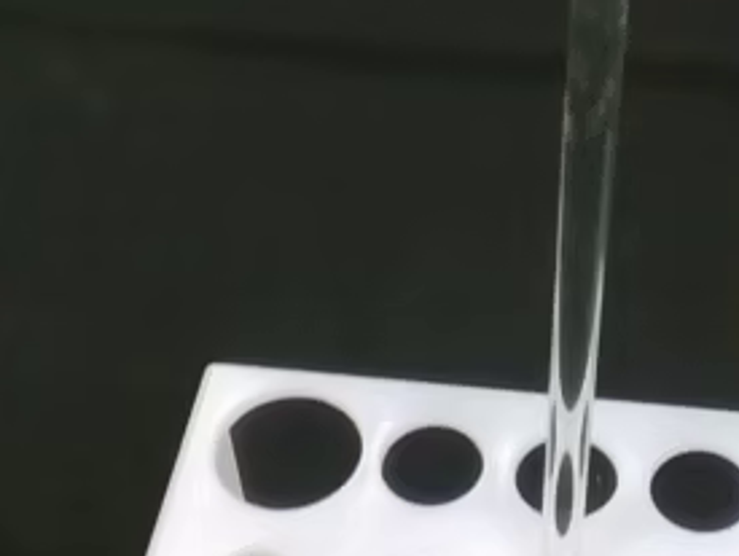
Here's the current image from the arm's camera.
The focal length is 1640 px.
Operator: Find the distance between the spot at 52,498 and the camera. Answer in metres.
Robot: 0.455 m, roughly.
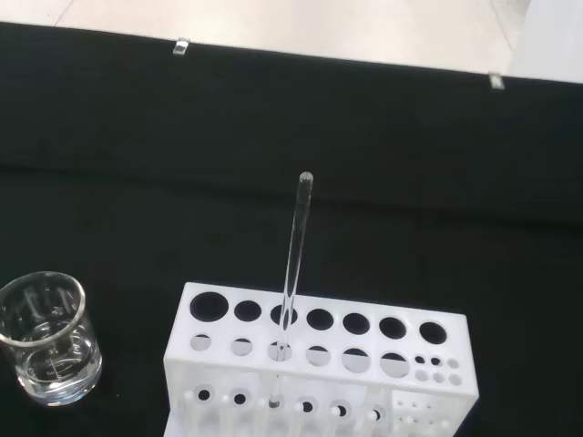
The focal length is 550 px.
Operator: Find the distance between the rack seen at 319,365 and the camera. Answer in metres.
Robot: 0.414 m, roughly.
